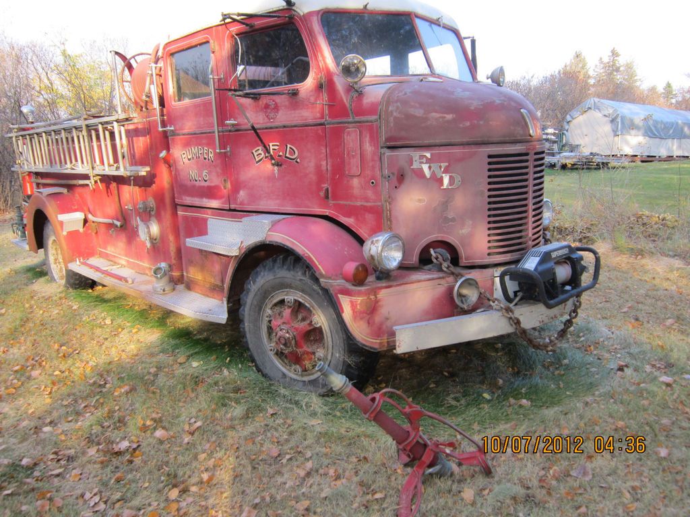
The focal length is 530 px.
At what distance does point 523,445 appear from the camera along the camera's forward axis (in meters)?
3.12

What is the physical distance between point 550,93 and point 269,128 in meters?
34.1

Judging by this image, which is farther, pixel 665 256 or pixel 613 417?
pixel 665 256

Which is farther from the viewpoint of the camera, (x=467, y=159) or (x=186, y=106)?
(x=186, y=106)

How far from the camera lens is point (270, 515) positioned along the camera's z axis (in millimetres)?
2730

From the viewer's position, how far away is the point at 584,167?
9.05 m

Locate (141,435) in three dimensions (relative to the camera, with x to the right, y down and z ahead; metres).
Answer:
(-1.36, 1.18, 3.51)

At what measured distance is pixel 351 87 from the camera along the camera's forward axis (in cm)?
360

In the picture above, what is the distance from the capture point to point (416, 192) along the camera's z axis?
11.5 feet

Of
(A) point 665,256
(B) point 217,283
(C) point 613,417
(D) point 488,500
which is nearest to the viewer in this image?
(D) point 488,500

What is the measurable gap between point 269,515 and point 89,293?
5.10 metres

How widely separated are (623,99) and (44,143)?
55.5m

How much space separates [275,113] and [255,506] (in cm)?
269

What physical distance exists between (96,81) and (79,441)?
16187 mm

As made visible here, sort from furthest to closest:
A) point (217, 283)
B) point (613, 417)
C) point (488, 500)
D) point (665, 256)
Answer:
point (665, 256) > point (217, 283) > point (613, 417) > point (488, 500)

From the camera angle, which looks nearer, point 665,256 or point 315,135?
point 315,135

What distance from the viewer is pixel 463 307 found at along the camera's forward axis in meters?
3.47

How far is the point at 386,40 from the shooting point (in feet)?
13.0

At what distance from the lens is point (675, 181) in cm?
1278

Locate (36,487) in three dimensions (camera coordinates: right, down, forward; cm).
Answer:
(-178, 132, 304)

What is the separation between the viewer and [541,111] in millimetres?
30703

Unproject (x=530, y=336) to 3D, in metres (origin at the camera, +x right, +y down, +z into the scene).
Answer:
(1.27, 0.53, 3.60)

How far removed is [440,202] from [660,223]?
6.04 metres
